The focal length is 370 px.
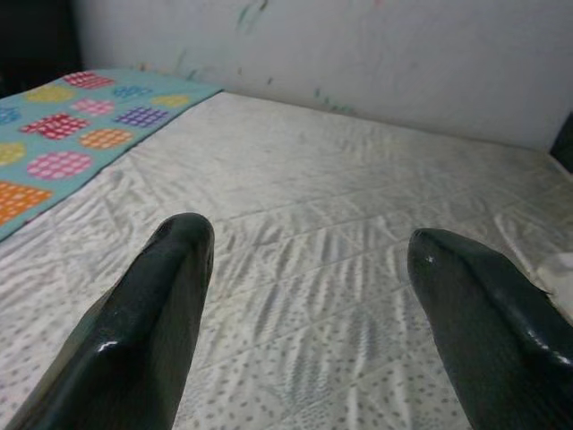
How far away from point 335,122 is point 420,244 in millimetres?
1209

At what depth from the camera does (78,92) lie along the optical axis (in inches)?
45.05

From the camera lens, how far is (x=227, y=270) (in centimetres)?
61.2

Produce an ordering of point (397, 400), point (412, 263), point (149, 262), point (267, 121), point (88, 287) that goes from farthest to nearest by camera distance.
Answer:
1. point (267, 121)
2. point (88, 287)
3. point (397, 400)
4. point (412, 263)
5. point (149, 262)

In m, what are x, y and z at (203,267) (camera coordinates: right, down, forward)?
(-0.023, 0.014, 0.093)

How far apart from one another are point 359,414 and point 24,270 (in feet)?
1.785

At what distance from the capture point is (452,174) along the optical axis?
3.390 feet

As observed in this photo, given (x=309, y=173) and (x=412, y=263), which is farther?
(x=309, y=173)

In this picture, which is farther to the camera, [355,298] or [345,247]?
[345,247]

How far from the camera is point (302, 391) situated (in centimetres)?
45.4

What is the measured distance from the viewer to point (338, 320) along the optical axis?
553mm

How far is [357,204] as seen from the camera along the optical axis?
2.728 ft

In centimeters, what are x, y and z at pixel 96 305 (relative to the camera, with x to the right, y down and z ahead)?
(-3.5, 1.7, 6.5)

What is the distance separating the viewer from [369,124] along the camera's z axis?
1.279m

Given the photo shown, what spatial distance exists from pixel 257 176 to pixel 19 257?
0.493 metres

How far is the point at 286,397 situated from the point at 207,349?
0.124m

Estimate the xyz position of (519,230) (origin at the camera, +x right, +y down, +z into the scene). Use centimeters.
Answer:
(53.4, 4.0, 83.9)

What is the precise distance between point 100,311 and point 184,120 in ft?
3.709

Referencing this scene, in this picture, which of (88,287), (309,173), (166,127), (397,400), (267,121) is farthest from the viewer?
(267,121)

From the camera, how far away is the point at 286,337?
0.516m

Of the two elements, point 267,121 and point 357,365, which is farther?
point 267,121

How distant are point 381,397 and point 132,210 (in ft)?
1.835

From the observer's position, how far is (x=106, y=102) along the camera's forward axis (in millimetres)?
1119
